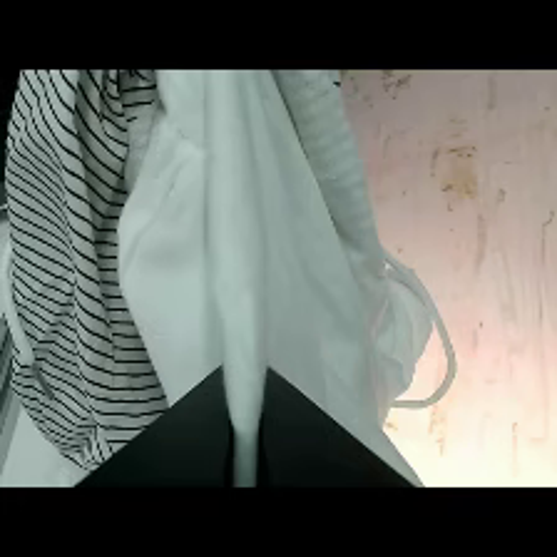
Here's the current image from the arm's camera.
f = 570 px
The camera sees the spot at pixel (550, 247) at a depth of 0.36 m.
